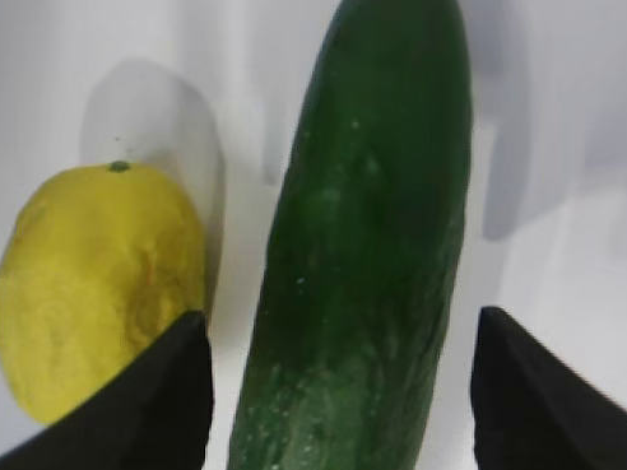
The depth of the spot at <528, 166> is 14.1 cm.
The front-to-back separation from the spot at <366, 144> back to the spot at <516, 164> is 3.3 cm.
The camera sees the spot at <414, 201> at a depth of 11.1 cm.
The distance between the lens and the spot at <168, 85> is 16.4 cm.
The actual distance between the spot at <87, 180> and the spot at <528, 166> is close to 10.1 cm.
